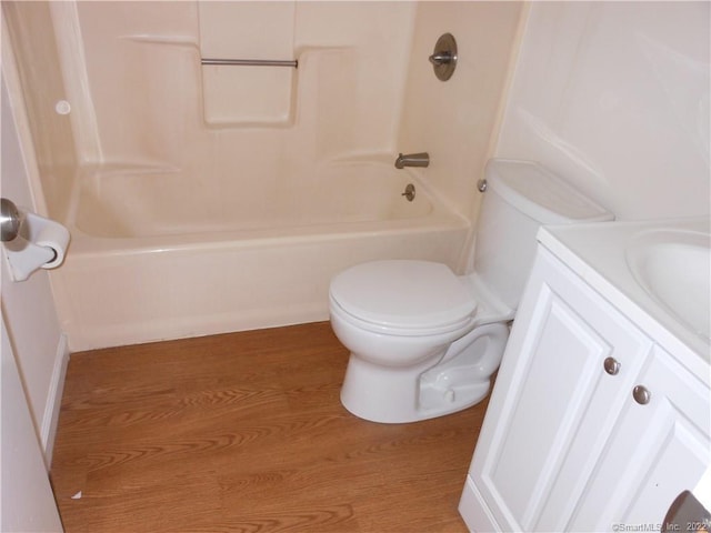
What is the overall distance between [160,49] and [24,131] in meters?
0.84

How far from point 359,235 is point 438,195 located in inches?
17.4

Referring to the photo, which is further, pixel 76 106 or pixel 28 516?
pixel 76 106

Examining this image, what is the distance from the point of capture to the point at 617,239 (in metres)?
1.04

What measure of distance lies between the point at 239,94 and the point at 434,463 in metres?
1.67

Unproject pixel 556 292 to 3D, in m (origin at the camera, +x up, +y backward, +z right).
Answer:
(-0.05, -1.03, 0.38)

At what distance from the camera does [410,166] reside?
228 cm

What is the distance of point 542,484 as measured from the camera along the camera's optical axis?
111cm

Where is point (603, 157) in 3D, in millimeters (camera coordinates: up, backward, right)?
(289, -1440, 656)

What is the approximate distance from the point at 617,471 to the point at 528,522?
1.09 feet

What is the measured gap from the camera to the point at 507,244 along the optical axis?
1.55m

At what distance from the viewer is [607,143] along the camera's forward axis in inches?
56.2

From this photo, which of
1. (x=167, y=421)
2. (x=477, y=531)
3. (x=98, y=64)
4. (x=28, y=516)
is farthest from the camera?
(x=98, y=64)

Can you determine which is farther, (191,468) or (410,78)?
(410,78)

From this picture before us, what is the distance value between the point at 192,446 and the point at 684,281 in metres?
1.31

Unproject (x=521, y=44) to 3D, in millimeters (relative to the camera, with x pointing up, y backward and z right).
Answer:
(700, -1724, 525)

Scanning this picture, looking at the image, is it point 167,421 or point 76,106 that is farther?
point 76,106

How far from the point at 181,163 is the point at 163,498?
142 cm

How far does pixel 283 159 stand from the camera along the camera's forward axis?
248 cm

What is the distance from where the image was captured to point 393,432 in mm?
1692

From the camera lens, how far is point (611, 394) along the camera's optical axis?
92 centimetres

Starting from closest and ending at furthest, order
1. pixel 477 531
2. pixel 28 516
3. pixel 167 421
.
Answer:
1. pixel 28 516
2. pixel 477 531
3. pixel 167 421

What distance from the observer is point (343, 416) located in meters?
1.72
